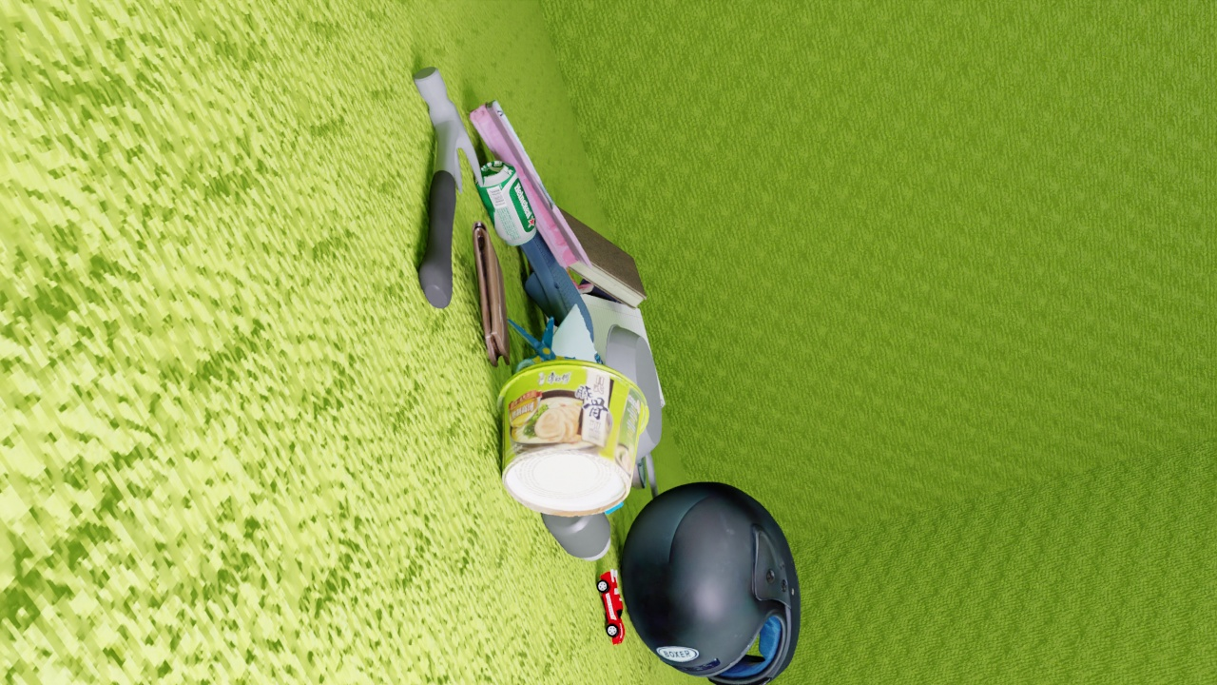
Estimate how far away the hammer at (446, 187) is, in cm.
82.7
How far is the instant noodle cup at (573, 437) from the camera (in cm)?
82.0
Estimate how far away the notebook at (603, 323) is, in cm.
135.2
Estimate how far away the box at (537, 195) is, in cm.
110.9
